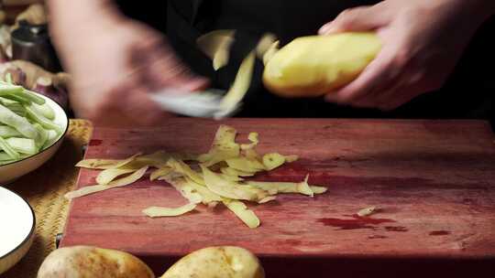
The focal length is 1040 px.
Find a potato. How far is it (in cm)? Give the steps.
Location: (319, 63)
Edge pixels: (263, 81), (380, 44)
Apparent size = √((380 - 263)² + (81 - 44)²) = 123 px
Actual size ≈ 10.5 cm
Depth = focal length · actual size / apparent size = 1040 · 10.5 / 123 = 88.8 cm
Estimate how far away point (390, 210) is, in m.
0.925
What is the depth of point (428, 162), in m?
1.007
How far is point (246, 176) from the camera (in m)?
0.973
